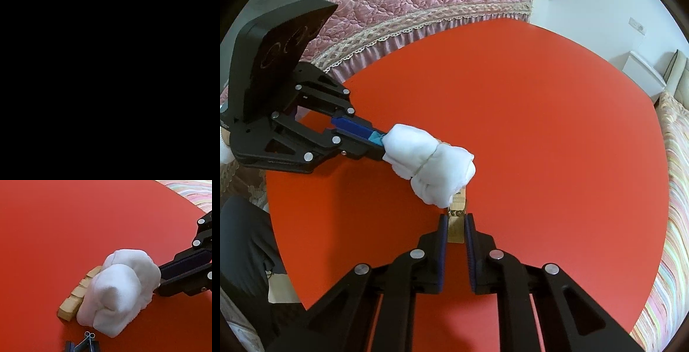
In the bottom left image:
### What depth would a depth sensor at the camera report for the rolled white socks at pixel (119, 291), in inches?
around 4.1 in

### Any idea how far the rolled white socks at pixel (119, 291) is from the surface at (94, 217), in inches?
around 5.4 in

### Who's closer to the camera, the surface at (42, 213) or the surface at (126, 315)?
the surface at (126, 315)

### am i right that the surface at (31, 197) is further from camera than the surface at (202, 331)
yes

### checking depth order, the surface at (179, 220) or the surface at (27, 207) nearer the camera?
the surface at (27, 207)

### Tell me the distance between the camera and the surface at (94, 217). I need it in inches.
around 8.7 in

